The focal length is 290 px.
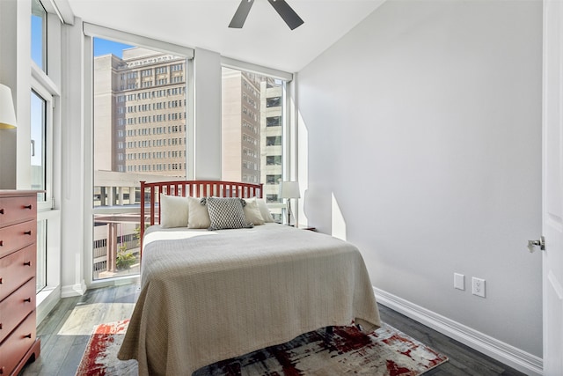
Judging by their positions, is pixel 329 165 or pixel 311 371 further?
pixel 329 165

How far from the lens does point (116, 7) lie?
113 inches

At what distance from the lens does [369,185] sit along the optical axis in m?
3.01

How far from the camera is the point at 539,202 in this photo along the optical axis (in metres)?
1.71

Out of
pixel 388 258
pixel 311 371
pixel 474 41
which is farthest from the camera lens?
pixel 388 258

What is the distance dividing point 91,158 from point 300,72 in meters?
3.03

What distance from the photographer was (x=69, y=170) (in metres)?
2.98

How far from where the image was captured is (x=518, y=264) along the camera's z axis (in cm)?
181

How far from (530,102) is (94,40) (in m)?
4.13

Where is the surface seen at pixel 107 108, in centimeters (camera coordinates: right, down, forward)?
(-204, -93, 339)

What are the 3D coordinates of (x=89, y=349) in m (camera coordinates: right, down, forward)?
(-1.31, 1.10, 1.96)

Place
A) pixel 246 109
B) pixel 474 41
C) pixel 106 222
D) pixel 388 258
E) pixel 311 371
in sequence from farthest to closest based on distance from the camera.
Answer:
pixel 246 109 > pixel 106 222 > pixel 388 258 > pixel 474 41 > pixel 311 371

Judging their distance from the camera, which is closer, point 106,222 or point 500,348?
point 500,348

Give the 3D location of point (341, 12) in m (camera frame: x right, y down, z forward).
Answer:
(0.63, -1.83, 3.01)

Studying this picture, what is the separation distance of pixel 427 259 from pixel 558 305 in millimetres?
1375

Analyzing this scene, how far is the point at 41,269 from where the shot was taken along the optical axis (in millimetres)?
2719

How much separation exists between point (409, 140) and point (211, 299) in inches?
82.3

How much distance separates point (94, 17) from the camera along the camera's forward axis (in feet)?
9.91

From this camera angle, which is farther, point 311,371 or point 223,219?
point 223,219

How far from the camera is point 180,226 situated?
2.99m

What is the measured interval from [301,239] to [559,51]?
66.8 inches

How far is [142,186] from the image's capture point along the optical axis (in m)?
3.34

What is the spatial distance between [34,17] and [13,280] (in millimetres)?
2426
